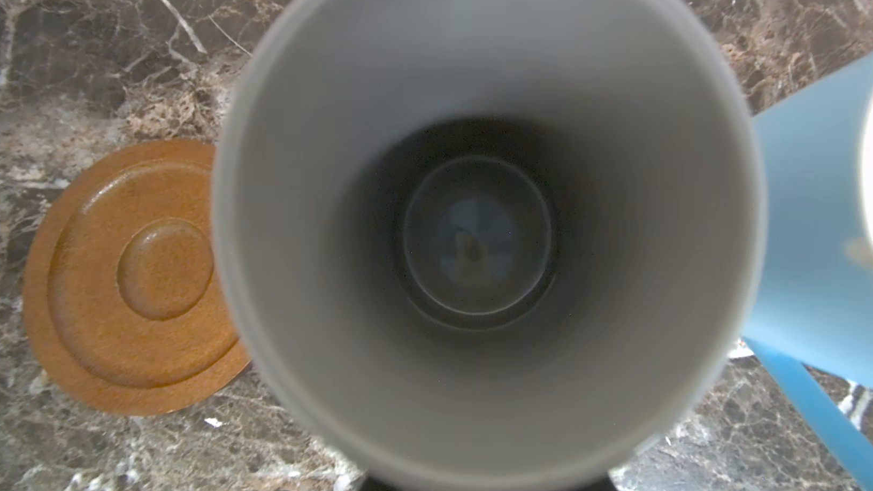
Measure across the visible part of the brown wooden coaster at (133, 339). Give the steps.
True size ≈ 10.6 cm
Edge pixels: (106, 156), (149, 414)
Size in pixels = sqrt((149 - 106)^2 + (414 - 156)^2) = 262 px
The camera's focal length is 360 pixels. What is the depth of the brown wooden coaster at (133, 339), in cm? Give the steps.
Distance from the camera = focal length * true size / size in pixels = 360 * 10.6 / 262 = 14.6 cm
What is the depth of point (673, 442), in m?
0.163
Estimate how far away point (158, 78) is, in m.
0.179
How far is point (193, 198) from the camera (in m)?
0.161
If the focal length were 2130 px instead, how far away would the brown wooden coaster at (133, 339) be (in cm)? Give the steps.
Distance from the camera = focal length * true size / size in pixels = 2130 * 10.6 / 262 = 86.2 cm
